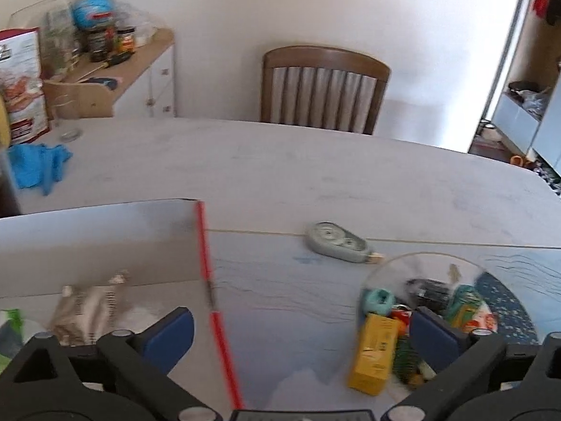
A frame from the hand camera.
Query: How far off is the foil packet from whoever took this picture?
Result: About 26 cm.
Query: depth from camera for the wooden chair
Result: About 120 cm.
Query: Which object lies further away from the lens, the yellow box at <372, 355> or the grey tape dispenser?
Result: The grey tape dispenser.
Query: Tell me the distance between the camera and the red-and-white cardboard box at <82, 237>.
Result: About 29 cm.
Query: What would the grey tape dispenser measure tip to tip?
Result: About 8 cm.
